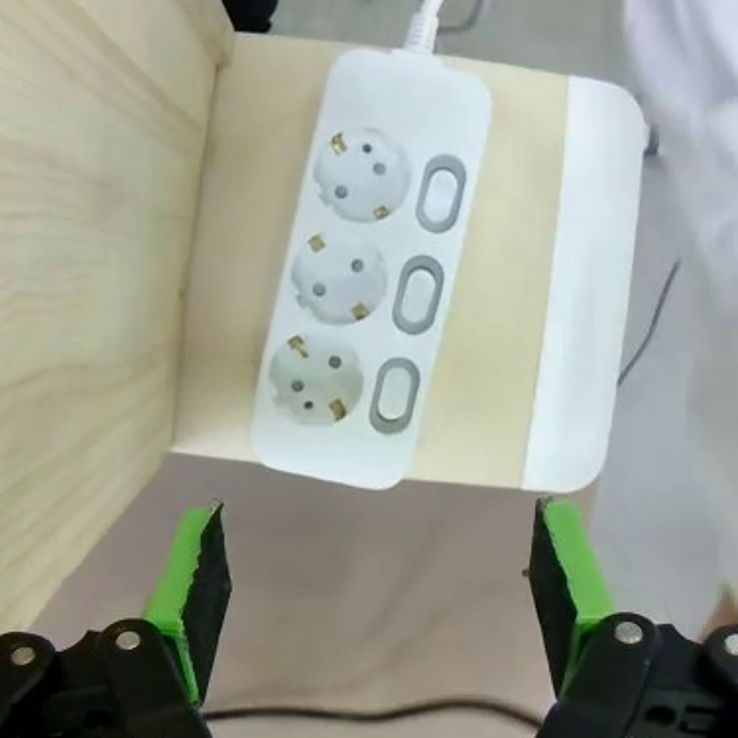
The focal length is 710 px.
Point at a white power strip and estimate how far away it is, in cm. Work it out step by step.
Position in the image: (388, 187)
Opposite edges: (321, 477), (420, 51)
Span in pixels = √((420 − 321)² + (477 − 51)²) = 437 px
Physical span ≈ 18.2 cm
Depth = focal length × physical span ÷ span in pixels = 710 × 18.2 ÷ 437 = 29.6 cm
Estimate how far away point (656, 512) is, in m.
1.354
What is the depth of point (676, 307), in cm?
131.6
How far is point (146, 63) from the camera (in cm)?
20.3
